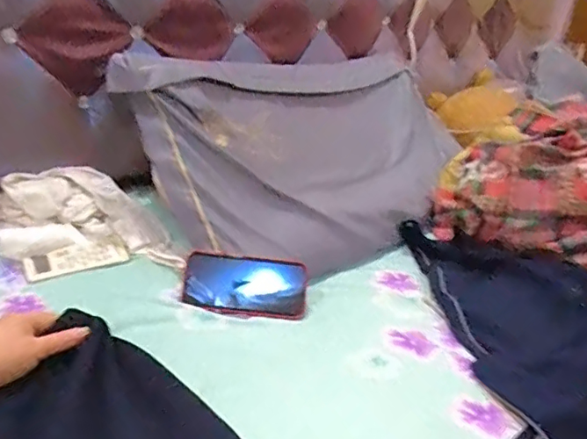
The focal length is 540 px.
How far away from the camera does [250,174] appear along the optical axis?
2.822ft

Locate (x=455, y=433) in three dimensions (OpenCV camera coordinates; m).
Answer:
(0.163, 0.215, 0.548)

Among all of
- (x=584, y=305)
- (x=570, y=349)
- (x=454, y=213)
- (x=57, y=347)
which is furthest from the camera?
(x=454, y=213)

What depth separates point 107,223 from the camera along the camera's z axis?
807 mm

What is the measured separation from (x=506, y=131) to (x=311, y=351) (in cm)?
65.2

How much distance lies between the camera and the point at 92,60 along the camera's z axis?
0.862 m

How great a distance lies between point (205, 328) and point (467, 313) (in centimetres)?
34.6

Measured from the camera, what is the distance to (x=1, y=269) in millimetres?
723

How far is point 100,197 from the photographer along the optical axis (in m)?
0.854

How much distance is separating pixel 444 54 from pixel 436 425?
3.732ft

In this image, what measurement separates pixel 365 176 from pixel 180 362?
1.705ft

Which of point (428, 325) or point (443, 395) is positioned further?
point (428, 325)

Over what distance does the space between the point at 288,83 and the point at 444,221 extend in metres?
0.372

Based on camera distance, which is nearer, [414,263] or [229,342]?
[229,342]

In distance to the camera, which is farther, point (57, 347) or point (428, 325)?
point (428, 325)

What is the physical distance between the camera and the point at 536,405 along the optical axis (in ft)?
1.886

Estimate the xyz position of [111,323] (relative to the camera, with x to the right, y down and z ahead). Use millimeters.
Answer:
(-217, 124, 649)

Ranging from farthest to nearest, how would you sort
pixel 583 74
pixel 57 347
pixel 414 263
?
pixel 583 74 → pixel 414 263 → pixel 57 347

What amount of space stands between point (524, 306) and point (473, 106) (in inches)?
29.21

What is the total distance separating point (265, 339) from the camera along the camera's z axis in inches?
26.18

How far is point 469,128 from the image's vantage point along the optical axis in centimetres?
132.3

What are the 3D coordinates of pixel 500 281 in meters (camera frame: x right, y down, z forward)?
(0.297, 0.089, 0.783)

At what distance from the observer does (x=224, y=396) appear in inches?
22.44
